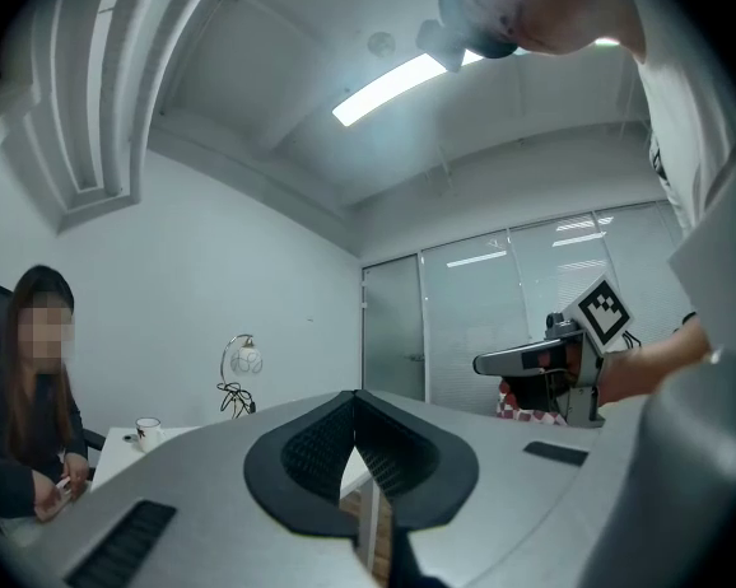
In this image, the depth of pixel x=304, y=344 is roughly 1.895 m.
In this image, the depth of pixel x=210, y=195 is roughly 1.269 m.
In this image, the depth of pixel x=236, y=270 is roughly 1.416 m.
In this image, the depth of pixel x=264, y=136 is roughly 1.589 m.
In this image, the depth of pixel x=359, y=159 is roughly 2.268 m.
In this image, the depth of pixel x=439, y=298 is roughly 2.207 m.
